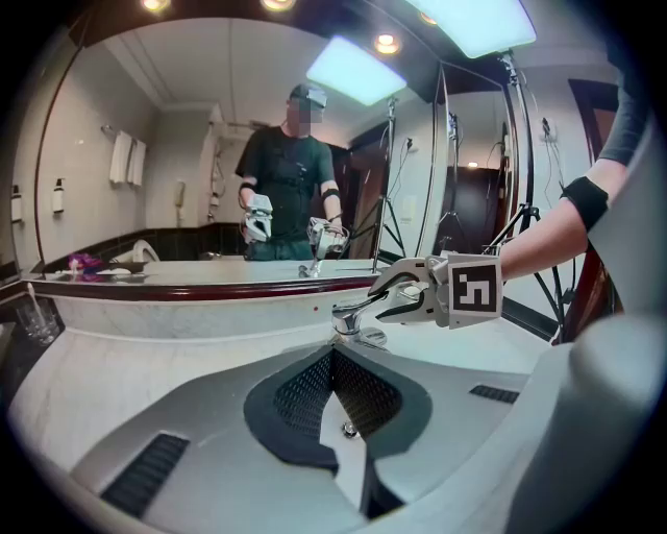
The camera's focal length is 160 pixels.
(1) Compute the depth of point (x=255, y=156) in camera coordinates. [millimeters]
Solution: 671 mm
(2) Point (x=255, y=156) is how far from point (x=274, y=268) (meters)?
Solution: 0.59 m
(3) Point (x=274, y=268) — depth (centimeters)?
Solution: 76 cm
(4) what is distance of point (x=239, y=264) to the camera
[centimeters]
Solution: 75 cm
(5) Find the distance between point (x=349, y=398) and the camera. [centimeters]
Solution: 8 cm
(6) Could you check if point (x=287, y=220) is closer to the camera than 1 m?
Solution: yep
